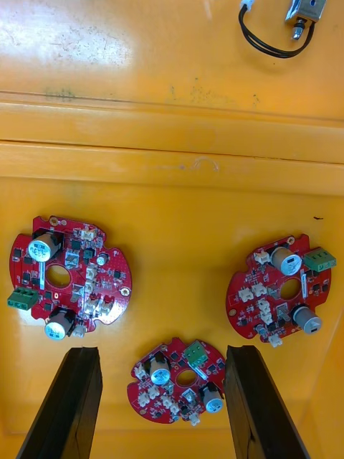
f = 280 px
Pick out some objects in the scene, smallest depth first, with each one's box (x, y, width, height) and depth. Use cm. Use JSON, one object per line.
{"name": "red circuit board", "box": [9, 216, 123, 116], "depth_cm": 19.4}
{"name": "red circuit board", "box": [226, 235, 105, 107], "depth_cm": 22.7}
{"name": "red circuit board", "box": [127, 338, 98, 86], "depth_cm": 25.0}

